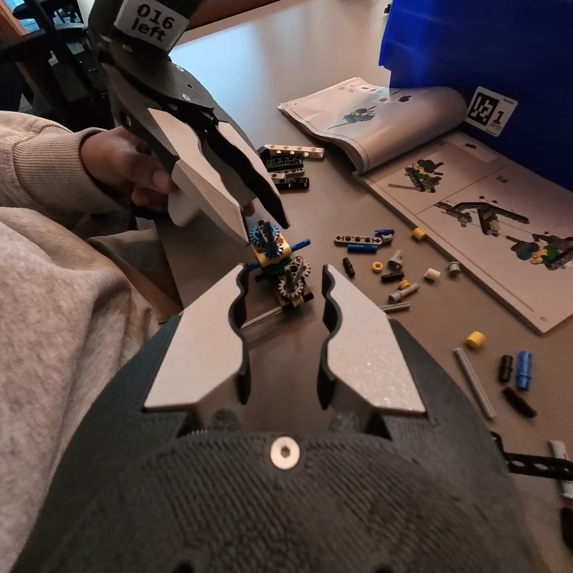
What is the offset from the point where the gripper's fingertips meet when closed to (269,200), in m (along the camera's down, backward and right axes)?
(-0.054, -0.038, -0.013)

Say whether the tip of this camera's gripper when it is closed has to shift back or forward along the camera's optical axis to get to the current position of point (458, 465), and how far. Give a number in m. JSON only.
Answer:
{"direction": "back", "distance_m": 0.101}

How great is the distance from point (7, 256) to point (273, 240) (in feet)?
0.48

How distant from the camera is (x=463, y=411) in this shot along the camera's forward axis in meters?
0.06

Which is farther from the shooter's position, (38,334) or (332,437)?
(38,334)

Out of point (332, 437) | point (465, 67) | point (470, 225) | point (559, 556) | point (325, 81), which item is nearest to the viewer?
point (332, 437)

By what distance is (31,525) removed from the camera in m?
0.10

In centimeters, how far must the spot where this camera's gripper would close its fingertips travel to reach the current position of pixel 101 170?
18.3

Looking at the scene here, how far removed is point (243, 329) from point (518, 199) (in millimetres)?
251

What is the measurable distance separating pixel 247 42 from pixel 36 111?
2.645 ft

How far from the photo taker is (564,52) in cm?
16.6

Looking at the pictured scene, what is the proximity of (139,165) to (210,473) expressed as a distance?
0.21 metres

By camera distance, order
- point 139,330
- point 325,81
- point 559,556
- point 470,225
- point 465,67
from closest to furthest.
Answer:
1. point 559,556
2. point 139,330
3. point 470,225
4. point 465,67
5. point 325,81

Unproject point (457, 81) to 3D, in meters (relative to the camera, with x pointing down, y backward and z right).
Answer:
(-0.200, -0.234, 0.166)

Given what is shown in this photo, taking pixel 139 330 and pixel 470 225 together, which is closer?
pixel 139 330

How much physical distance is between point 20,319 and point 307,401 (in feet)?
0.52

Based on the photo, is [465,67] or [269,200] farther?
[465,67]

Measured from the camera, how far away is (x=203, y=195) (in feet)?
0.49

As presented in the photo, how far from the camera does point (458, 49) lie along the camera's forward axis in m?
0.22

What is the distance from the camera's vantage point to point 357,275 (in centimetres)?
19.0

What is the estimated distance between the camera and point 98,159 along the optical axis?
197 millimetres

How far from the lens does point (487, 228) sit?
7.60 inches

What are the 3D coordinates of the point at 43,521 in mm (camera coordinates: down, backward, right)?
(43, -44, -45)

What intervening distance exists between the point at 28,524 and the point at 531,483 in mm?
225

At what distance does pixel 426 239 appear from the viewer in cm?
19.9

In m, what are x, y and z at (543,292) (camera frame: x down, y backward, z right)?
(0.004, -0.163, 0.175)

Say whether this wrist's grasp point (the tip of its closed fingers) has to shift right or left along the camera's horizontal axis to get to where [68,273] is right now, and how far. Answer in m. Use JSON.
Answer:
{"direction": "left", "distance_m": 0.133}
